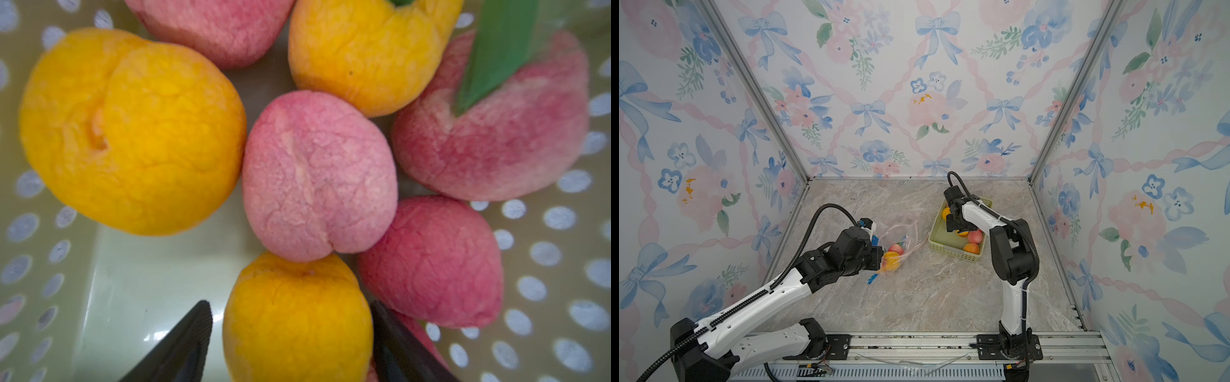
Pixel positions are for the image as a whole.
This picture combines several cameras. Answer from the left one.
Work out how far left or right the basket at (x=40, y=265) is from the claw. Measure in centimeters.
left: 10.1
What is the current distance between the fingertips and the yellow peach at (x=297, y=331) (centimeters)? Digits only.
2.8
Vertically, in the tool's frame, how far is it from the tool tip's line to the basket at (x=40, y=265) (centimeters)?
up: 2.5
